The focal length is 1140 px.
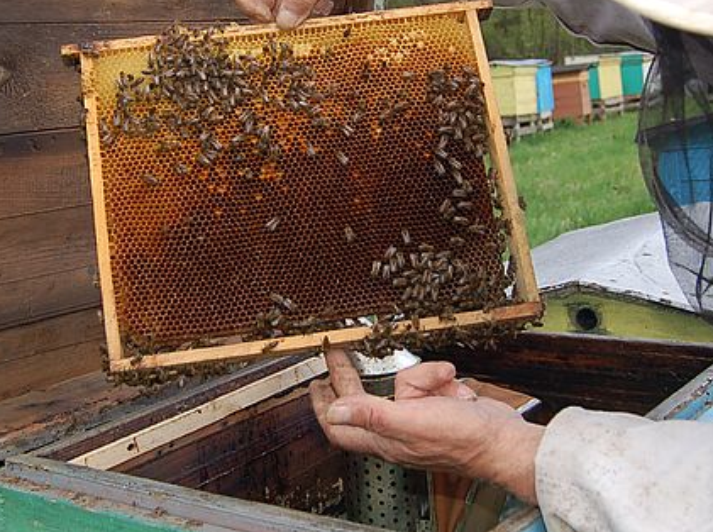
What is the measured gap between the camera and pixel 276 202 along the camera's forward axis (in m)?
2.16

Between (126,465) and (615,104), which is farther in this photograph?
(615,104)

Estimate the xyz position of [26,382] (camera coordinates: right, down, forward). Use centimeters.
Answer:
(-67, 23, 230)

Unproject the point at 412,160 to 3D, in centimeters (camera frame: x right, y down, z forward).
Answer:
(11, -21, 221)

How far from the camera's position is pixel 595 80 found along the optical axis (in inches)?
799

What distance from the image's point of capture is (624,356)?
274 cm

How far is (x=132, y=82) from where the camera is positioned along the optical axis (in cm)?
209

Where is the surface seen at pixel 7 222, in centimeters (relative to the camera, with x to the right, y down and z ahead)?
(-68, -8, 222)

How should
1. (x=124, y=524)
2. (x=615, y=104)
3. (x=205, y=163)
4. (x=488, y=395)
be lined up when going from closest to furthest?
1. (x=124, y=524)
2. (x=205, y=163)
3. (x=488, y=395)
4. (x=615, y=104)

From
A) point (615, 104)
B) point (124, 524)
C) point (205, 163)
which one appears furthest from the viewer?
point (615, 104)

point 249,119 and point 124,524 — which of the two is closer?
point 124,524

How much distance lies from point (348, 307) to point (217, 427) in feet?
1.84

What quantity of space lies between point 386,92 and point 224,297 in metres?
0.51

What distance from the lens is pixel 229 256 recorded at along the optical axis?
2.12 meters

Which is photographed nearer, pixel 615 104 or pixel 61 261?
pixel 61 261

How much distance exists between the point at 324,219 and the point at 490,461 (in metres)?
0.62

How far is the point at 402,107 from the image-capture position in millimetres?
2189

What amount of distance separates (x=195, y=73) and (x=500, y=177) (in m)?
0.60

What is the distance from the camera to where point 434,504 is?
2.58 meters

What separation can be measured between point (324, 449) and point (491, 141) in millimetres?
1038

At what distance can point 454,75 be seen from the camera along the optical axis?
222 cm

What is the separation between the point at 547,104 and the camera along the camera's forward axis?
18268 mm

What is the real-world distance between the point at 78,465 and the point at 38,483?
11cm
